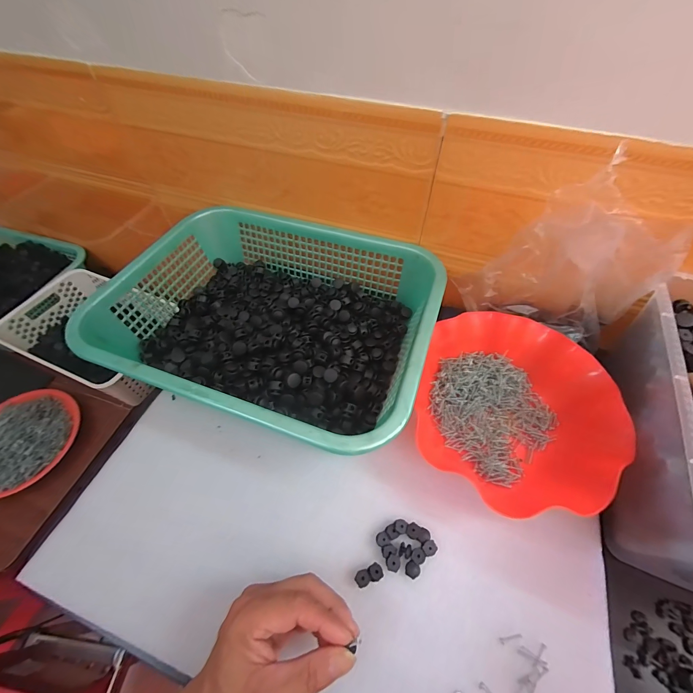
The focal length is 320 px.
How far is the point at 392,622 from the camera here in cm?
28.4

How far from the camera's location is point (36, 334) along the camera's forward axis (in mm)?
681

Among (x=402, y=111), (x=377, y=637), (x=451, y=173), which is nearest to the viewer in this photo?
(x=377, y=637)

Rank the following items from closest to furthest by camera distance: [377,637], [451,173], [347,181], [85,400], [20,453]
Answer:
[377,637] → [451,173] → [347,181] → [20,453] → [85,400]

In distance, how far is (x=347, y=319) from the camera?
443 millimetres

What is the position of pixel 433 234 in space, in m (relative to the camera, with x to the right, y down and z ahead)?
(0.116, -0.149, 0.423)

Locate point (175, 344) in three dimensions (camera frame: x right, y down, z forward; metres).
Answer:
(-0.224, -0.002, 0.417)

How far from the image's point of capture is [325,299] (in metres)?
0.487

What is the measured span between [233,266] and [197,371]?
0.232 metres

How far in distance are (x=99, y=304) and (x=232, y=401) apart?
22.8 centimetres

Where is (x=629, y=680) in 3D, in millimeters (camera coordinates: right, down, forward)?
(238, 281, 267)

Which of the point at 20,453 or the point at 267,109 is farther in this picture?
the point at 20,453

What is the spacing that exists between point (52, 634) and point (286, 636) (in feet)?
2.404

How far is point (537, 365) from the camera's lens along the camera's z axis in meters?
0.394

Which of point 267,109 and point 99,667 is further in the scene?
point 99,667

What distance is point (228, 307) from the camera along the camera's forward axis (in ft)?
1.498

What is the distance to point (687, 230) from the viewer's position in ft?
0.981

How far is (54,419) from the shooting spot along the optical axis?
59.5cm

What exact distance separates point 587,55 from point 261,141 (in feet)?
3.042

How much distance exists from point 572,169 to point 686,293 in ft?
0.633

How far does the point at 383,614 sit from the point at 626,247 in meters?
0.426

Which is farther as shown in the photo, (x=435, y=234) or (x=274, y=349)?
(x=435, y=234)

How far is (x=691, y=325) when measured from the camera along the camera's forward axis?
32.2 cm
